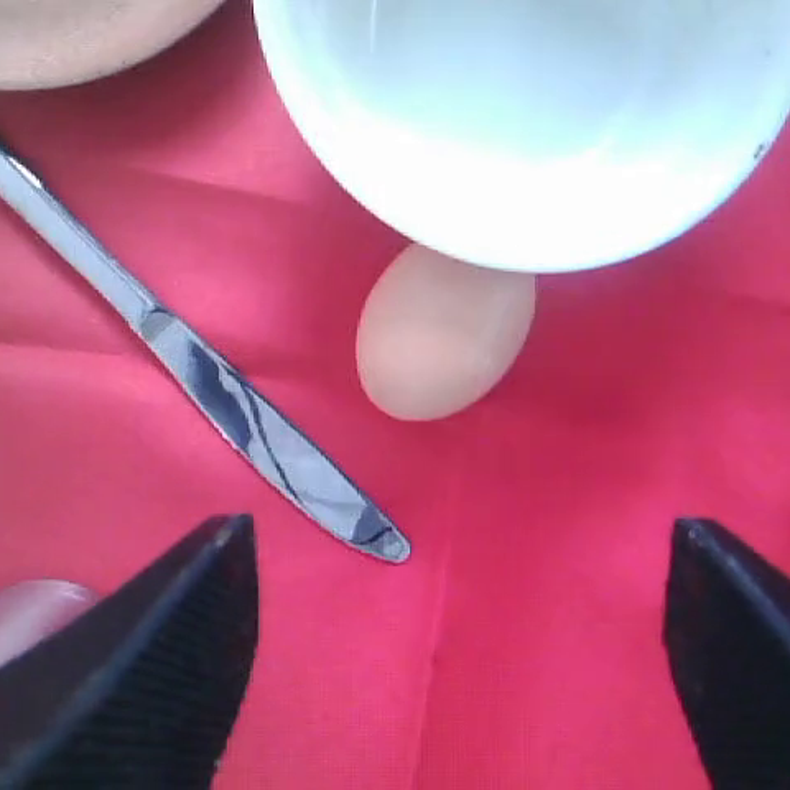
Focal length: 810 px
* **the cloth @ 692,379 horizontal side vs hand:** right
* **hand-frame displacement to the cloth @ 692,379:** 0.068 m to the right; 0.020 m down; 0.127 m forward
